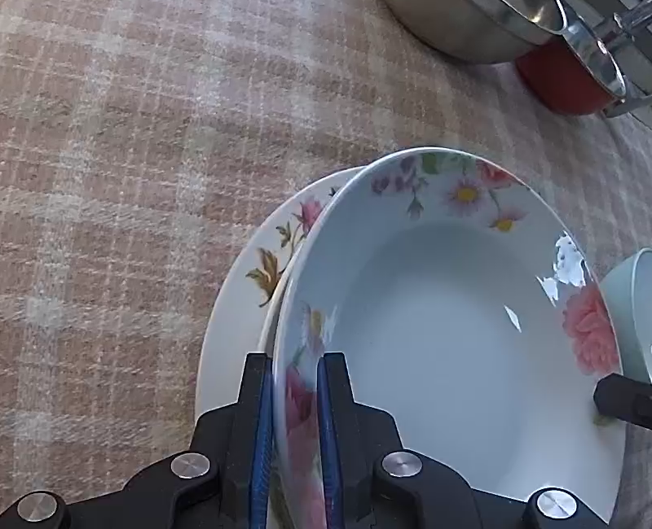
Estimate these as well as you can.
Compare the depth of point (530,325) and point (584,250). Which is farther?

point (584,250)

which is nearer, point (110,140) or point (212,105)

point (110,140)

depth of point (11,418)
[inches] Roughly is fine. Spell it out.

five inches

what depth is point (164,63) at
[inches] Roughly is fine. Spell it out.

eight inches

Where along the depth axis is point (212,506), counting from the camera, in inches? Roughly is fine. Spell it out.

three inches

What's the spatial distance between point (110,140) and point (530,325), in inches? Roughly is fine. Spell it out.

eight inches

